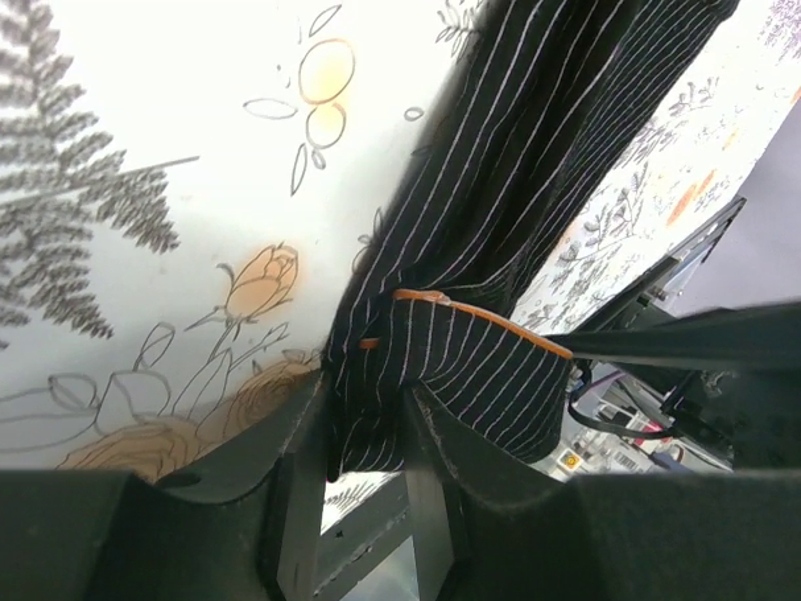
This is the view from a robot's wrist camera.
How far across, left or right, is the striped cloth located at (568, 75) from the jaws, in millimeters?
Right by 50 mm
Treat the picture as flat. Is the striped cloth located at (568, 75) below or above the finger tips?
Above
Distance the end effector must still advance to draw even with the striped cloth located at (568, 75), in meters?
0.045 m
